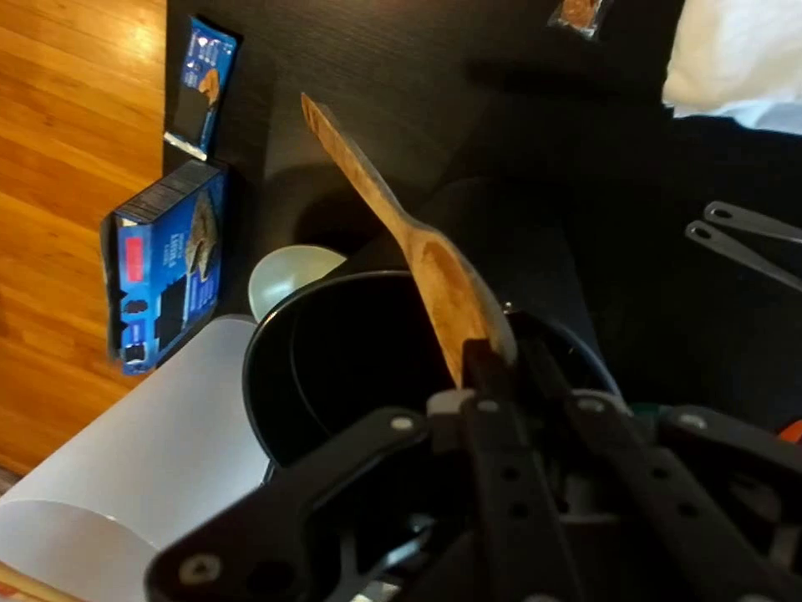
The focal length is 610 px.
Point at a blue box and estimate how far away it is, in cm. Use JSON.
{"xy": [169, 220], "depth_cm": 59.4}
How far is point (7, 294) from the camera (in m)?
2.06
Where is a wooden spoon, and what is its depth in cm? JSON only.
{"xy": [462, 306], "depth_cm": 17.5}
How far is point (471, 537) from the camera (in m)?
0.09
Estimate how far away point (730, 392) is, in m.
0.65
